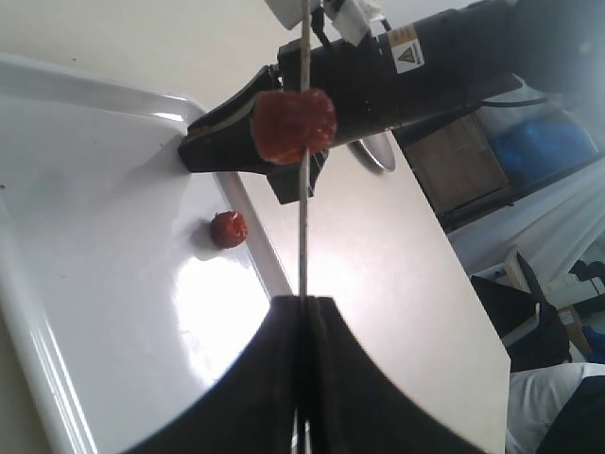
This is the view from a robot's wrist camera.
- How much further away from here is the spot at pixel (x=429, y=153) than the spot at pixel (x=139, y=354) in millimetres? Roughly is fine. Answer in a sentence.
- Relative to the spot at pixel (x=139, y=354), the spot at pixel (x=429, y=153) is further back by 3365 mm.
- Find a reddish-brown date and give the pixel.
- (x=292, y=127)
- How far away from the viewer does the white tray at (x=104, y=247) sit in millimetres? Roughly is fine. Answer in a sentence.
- In this image, the depth of the white tray at (x=104, y=247) is roughly 237 mm.
